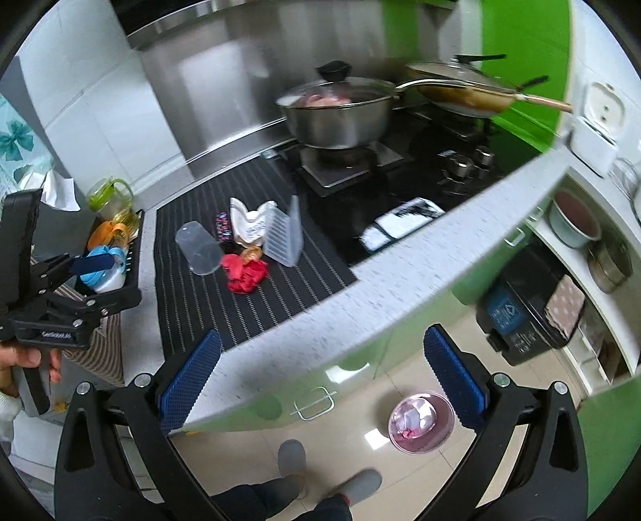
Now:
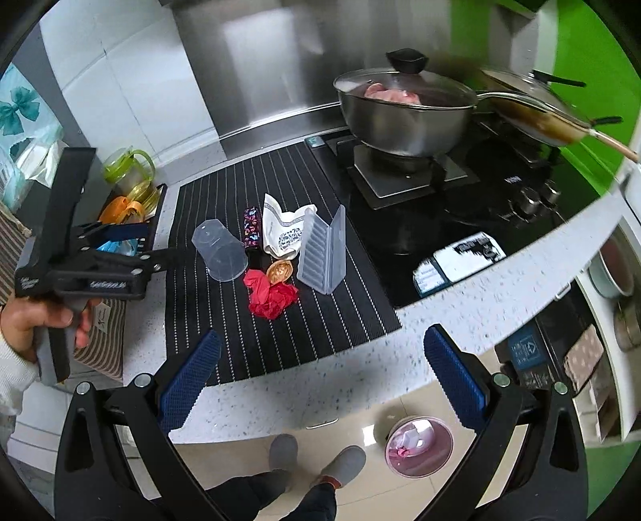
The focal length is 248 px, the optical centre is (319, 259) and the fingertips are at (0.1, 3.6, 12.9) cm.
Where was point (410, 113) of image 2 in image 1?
[338, 112]
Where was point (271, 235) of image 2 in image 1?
[239, 228]
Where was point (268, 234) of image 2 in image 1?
[237, 227]
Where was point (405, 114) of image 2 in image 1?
[335, 114]
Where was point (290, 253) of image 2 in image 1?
[258, 239]
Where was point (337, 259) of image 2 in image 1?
[297, 238]
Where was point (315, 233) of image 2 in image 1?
[276, 222]
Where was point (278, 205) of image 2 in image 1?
[243, 206]
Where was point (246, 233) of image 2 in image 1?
[219, 231]
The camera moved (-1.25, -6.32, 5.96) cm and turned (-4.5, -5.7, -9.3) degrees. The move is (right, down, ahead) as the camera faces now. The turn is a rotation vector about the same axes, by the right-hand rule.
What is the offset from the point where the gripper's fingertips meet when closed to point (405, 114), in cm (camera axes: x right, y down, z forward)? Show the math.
In image 1: (335, 114)
Lens distortion: large, but it mostly cancels out here
Corrected for the turn = (335, 114) rotated by (4.5, 5.7, 9.3) degrees = (388, 91)
Parallax in y = 91 - 114 = -23 px
Pixels from centre = 91 - 259 = -168 px
Depth = (focal length * move down - pixels from centre * move ahead) / parallax = (248 * (-6.32) - (-168) * 5.96) / (-23) = (-1567.36 - (-1001.28)) / (-23) = -566.08 / (-23) = 24.6 cm
Right of the camera ~ 10.2 cm
Down from the camera ~ -17.3 cm
From the fingertips = (right, down, depth) - fingertips = (10.2, -17.3, 24.6) - (0.1, 3.6, 12.9) = (10.1, -20.9, 11.7) cm
Would closing now pinch that exact spot? no
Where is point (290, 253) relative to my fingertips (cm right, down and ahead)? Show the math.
In image 1: (258, 239)
Lens distortion: small
Corrected for the turn = (258, 239) rotated by (4.5, 5.7, 9.3) degrees = (289, 212)
Parallax in y = 212 - 253 = -41 px
Pixels from centre = 212 - 259 = -47 px
Depth = (focal length * move down - pixels from centre * move ahead) / parallax = (248 * (-6.32) - (-47) * 5.96) / (-41) = (-1567.36 - (-280.12)) / (-41) = -1287.24 / (-41) = 31.4 cm
Right of the camera = (x - centre x) * depth / focal length = (290 - 319) * 31.4 / 248 = -3.7 cm
Down from the camera = (y - centre y) * depth / focal length = (253 - 259) * 31.4 / 248 = -0.8 cm
From the fingertips = (right, down, depth) - fingertips = (-3.7, -0.8, 31.4) - (0.1, 3.6, 12.9) = (-3.8, -4.4, 18.5) cm
Would closing now pinch that exact spot? no
